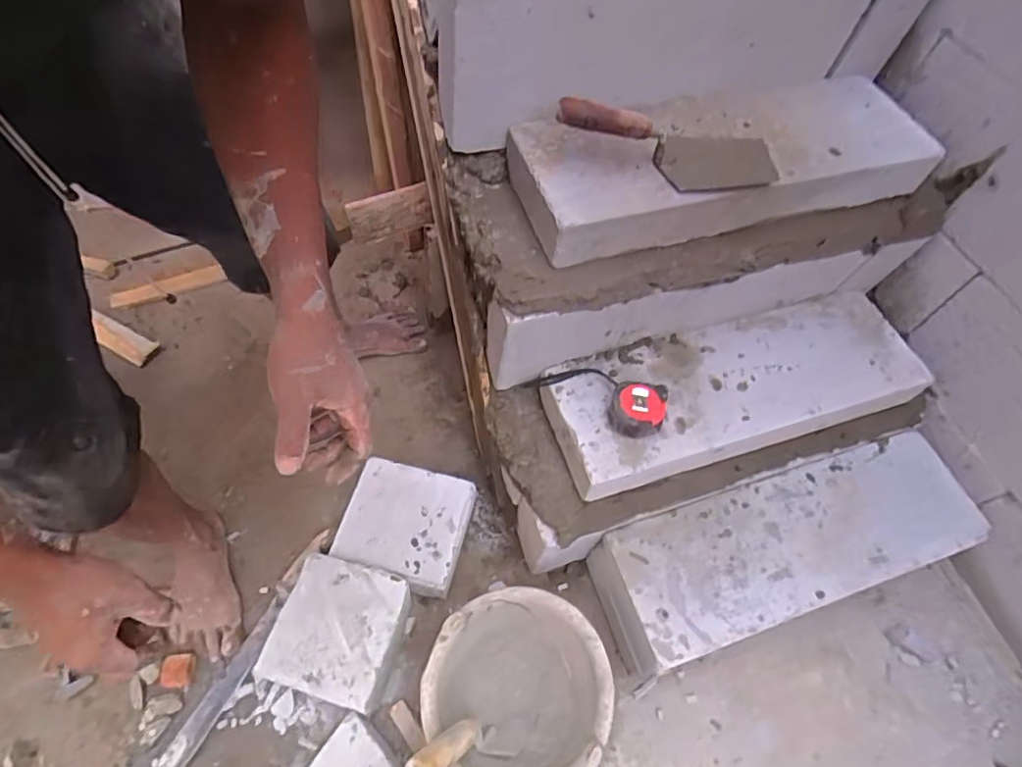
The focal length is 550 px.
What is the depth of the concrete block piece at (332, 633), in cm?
86.7
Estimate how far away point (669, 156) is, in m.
0.708
